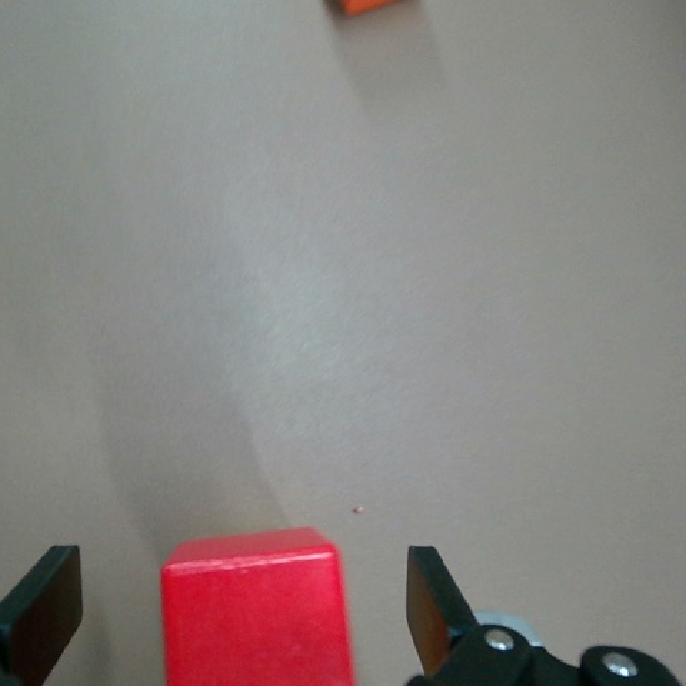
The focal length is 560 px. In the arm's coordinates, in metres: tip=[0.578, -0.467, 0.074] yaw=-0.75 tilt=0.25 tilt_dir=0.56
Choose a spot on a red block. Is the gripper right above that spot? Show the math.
Red block: pixel (256, 608)
Spot straight below the gripper: (245, 558)
Error right in the image ≈ 0.002 m
Error up in the image ≈ -0.011 m
Image right, in the arm's axes = (cos(yaw), sin(yaw)) = (cos(-0.75), sin(-0.75)) = (0.732, -0.682)
Image up, in the arm's axes = (-sin(yaw), cos(yaw)) = (0.682, 0.732)
Move = error right × image right + error up × image up = 0.002 × (0.732, -0.682) + (-0.011) × (0.682, 0.732) = (-0.006, -0.009) m
Target = tip + move = (0.578, -0.467) + (-0.006, -0.009) = (0.572, -0.476) m
Length of the move = √((-0.006)² + (-0.009)²) = 0.011 m
Lined up (within 0.02 m)? 0.011 < 0.02, so yes
